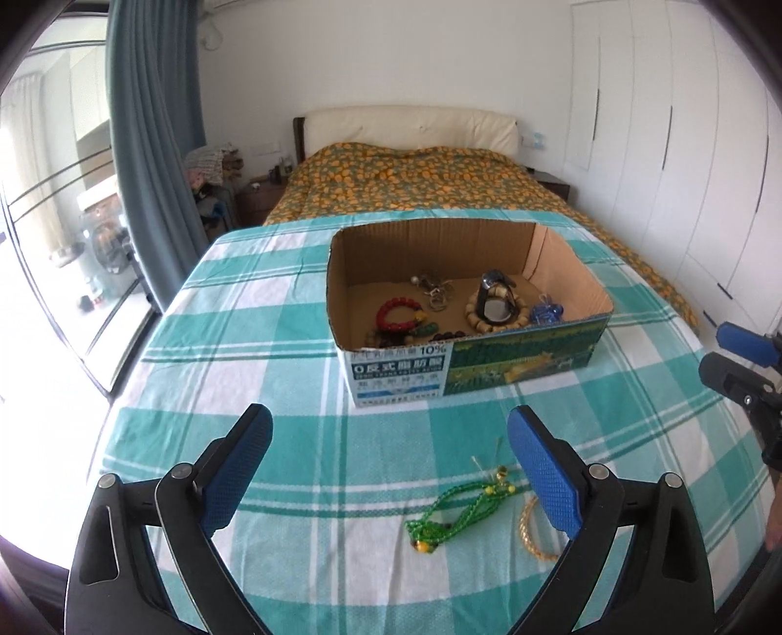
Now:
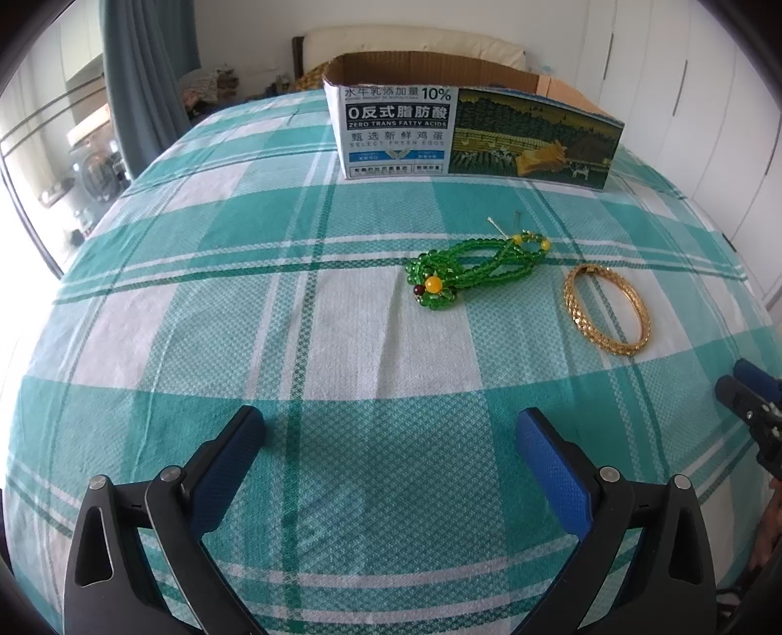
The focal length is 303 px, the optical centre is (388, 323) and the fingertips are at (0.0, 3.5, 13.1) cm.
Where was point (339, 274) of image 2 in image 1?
[360, 523]
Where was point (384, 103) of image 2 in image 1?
[386, 361]
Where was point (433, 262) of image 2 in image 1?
[423, 530]
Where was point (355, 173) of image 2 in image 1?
[363, 404]
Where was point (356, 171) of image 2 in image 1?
[363, 403]
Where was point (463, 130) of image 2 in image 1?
[457, 368]
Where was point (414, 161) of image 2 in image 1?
[413, 393]
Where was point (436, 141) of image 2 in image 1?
[432, 379]
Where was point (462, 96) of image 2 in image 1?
[457, 347]
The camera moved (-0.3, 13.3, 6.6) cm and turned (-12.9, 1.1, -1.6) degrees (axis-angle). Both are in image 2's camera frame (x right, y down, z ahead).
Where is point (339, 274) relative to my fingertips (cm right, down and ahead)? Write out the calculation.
Match in image 1: (360, 523)
Lens distortion: too large to triangulate
Depth by eye ≈ 16.0 cm
Right of the camera = (x − centre x) × depth ÷ focal length = (339 − 388) × 16.0 ÷ 303 = -2.6 cm
Down from the camera = (y − centre y) × depth ÷ focal length = (274 − 323) × 16.0 ÷ 303 = -2.6 cm
From the fingertips = (right, down, depth) − fingertips = (-2.6, -2.6, 16.0) − (0.0, 3.5, 13.1) = (-2.6, -6.1, 2.9) cm
Between the fingers? no
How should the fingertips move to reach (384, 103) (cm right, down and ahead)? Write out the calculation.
Match in image 1: (386, 361)
Lens distortion: too large to triangulate
Depth by eye ≈ 17.3 cm
Right of the camera ≈ -0.2 cm
Down from the camera ≈ -15.7 cm
From the fingertips = (right, down, depth) − fingertips = (-0.2, -15.7, 17.3) − (0.0, 3.5, 13.1) = (-0.2, -19.2, 4.2) cm
Between the fingers? no
